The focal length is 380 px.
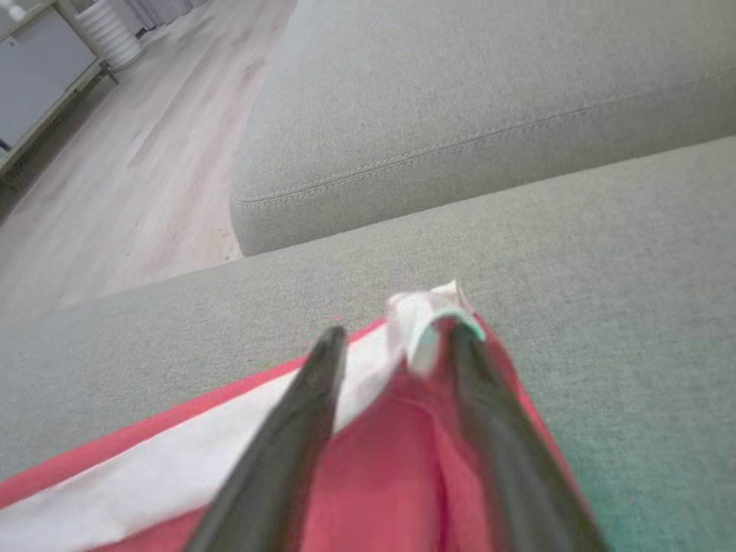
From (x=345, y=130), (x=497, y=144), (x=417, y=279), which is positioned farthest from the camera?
(x=345, y=130)

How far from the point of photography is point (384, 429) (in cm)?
13.1

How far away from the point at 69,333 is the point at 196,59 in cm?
235.1

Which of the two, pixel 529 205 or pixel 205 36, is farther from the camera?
pixel 205 36

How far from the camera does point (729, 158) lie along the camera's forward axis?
0.186 m

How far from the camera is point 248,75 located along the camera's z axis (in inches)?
66.79

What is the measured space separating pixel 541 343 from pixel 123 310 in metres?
0.299

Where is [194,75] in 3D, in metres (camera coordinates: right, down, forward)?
(-0.865, -1.000, 2.006)

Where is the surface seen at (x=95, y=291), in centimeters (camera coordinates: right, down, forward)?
(-77.9, 4.7, 111.6)

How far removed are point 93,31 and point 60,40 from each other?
0.394m

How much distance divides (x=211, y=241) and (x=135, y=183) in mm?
654

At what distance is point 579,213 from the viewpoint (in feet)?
0.638

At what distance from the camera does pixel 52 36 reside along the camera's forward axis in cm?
219.1

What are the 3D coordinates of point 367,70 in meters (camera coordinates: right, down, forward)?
(0.000, -0.217, 0.417)

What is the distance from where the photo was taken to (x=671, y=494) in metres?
0.104

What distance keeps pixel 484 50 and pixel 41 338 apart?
46.4 cm

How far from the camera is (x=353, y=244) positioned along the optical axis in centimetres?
25.0

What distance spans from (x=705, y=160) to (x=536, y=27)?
233 millimetres

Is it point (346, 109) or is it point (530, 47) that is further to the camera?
point (346, 109)

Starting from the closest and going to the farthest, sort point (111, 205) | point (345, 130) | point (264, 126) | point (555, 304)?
point (555, 304), point (345, 130), point (264, 126), point (111, 205)

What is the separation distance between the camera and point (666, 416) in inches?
4.65

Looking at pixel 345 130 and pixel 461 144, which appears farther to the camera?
pixel 345 130

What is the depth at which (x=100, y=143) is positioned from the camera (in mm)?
1923
